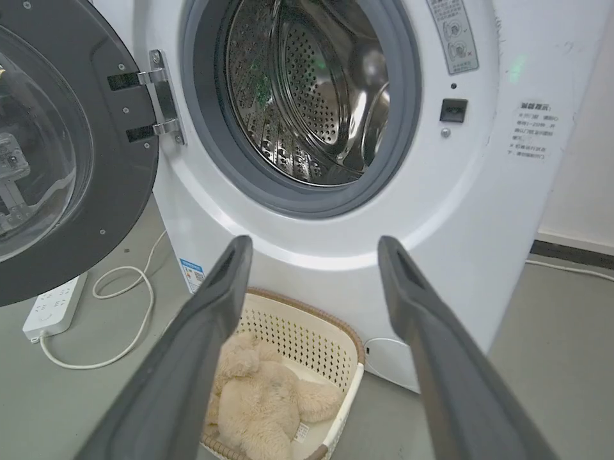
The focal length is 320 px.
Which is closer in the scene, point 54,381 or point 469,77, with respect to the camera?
point 469,77

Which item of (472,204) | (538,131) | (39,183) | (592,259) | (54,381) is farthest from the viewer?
(592,259)

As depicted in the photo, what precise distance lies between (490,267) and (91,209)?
0.538 m

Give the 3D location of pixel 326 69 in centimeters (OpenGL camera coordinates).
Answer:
(4.0, 33.1, -64.3)

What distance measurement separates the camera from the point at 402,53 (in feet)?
0.962

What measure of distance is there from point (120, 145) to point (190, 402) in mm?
485

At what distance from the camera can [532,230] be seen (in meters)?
0.301

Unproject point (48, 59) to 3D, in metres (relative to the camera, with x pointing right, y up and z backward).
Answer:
(-0.309, 0.204, -0.358)

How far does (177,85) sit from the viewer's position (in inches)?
18.16

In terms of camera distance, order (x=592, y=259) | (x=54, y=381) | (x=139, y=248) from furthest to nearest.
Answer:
1. (x=139, y=248)
2. (x=592, y=259)
3. (x=54, y=381)

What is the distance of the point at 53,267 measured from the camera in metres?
0.459

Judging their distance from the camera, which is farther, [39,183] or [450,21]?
[39,183]

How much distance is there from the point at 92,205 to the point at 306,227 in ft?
1.045

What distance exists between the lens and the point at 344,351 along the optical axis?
1.672ft

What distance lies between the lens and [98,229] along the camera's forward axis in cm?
47.8

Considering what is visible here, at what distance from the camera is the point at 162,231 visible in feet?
3.500

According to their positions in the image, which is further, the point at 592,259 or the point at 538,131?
the point at 592,259

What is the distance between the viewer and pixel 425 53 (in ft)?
0.941

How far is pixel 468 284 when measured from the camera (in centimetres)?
36.5

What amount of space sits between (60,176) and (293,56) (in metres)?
0.449

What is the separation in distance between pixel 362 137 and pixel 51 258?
0.634 meters

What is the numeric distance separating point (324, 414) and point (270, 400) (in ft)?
0.329

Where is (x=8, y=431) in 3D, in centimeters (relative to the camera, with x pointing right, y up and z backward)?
(-53.8, -36.5, -53.4)
